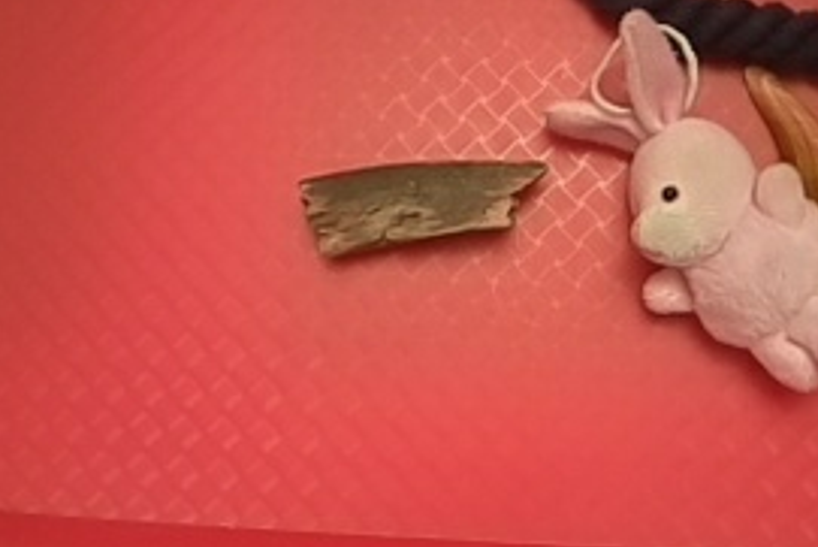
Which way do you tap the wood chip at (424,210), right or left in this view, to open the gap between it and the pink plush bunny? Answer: left
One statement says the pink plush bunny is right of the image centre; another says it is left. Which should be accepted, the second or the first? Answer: the first
